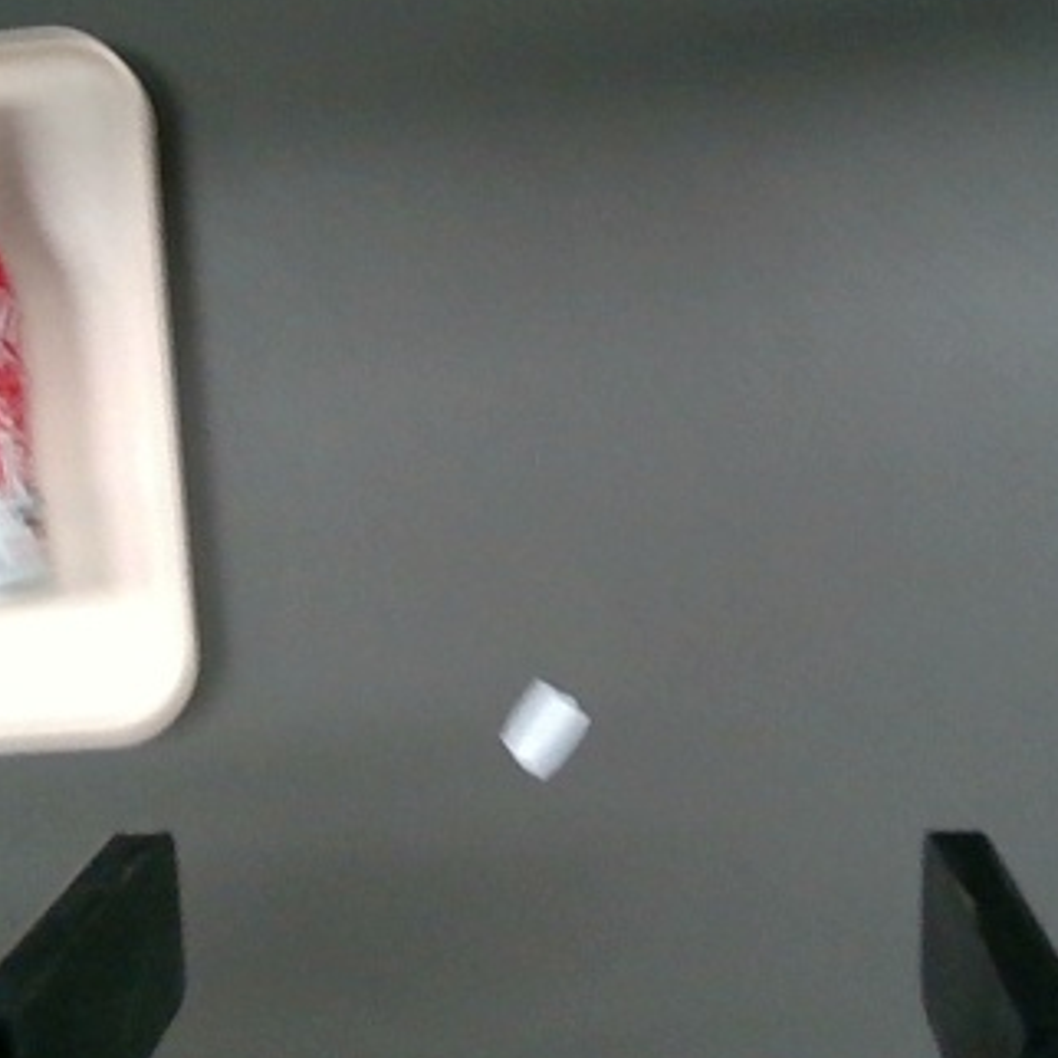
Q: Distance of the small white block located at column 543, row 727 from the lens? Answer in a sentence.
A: Its depth is about 473 mm.
